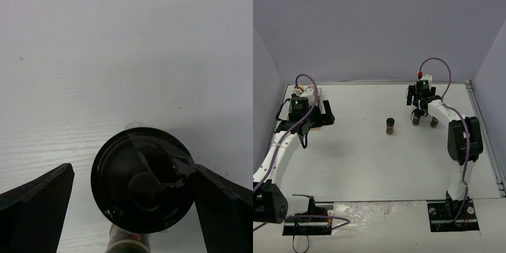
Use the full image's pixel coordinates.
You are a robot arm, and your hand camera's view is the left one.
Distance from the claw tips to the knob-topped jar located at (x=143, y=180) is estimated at 0.03 meters.
